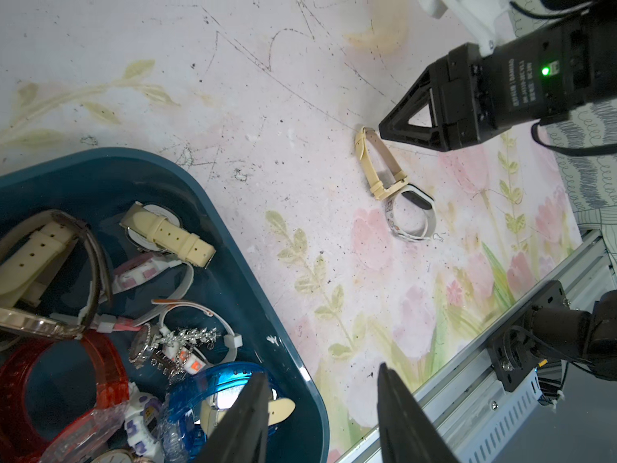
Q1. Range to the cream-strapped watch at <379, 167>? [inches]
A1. The depth is 12.5in.

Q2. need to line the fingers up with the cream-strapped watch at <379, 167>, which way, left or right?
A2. Looks like right.

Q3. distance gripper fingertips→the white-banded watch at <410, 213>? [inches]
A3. Estimated at 10.7in.

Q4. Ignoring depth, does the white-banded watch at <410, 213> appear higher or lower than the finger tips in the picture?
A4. The white-banded watch at <410, 213> is higher in the picture.

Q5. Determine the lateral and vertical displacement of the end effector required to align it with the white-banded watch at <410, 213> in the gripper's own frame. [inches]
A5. Move 4.3in right and 1.6in down.

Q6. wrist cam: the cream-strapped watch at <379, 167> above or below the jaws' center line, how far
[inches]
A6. Moving 0.4in up aligns it.

